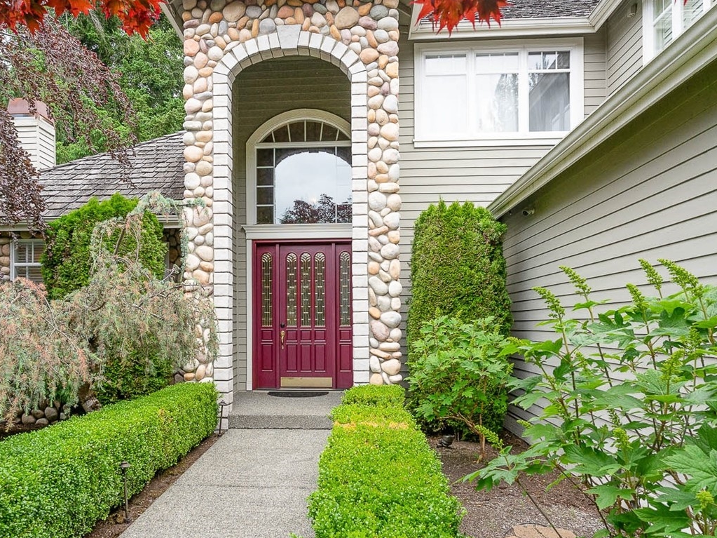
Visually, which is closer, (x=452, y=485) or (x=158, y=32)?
(x=452, y=485)

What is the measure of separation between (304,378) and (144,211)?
3843 mm

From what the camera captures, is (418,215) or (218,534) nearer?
(218,534)

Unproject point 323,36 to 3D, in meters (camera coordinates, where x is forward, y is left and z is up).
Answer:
(6.59, 0.46, 2.78)

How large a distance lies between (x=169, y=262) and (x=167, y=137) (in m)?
3.51

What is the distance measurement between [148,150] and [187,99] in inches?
138

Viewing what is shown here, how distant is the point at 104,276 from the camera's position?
177 inches

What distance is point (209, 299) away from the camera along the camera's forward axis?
5828mm

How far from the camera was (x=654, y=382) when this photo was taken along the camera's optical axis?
5.24 ft

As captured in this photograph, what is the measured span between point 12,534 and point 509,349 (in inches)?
101

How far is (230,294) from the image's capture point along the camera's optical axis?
20.6 ft

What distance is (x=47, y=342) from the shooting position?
374 cm

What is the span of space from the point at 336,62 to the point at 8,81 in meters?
3.89

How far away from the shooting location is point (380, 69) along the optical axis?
6.58 meters

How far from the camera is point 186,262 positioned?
6163mm

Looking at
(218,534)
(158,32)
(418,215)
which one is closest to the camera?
(218,534)

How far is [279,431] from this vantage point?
19.7 ft

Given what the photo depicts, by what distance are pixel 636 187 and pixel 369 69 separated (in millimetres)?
3580

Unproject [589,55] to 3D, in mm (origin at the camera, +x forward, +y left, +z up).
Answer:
(8028, -3170, 2948)

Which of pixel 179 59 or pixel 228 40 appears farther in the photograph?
pixel 179 59

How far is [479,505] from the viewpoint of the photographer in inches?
152

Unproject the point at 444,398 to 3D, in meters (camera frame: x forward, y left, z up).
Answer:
(5.02, -0.80, -1.26)

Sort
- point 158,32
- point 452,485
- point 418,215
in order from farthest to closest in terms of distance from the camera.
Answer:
point 158,32, point 418,215, point 452,485
